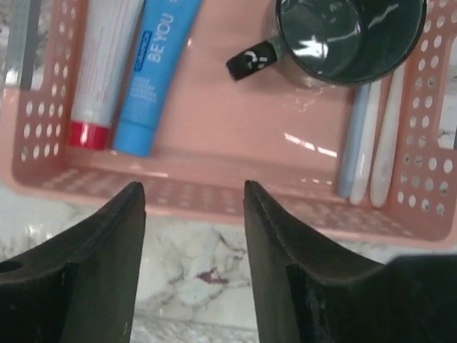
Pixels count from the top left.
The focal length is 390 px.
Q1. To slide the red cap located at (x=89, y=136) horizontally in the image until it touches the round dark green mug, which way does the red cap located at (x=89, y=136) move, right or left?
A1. Right.

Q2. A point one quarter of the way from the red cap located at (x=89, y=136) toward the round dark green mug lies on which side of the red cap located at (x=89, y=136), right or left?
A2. Right.

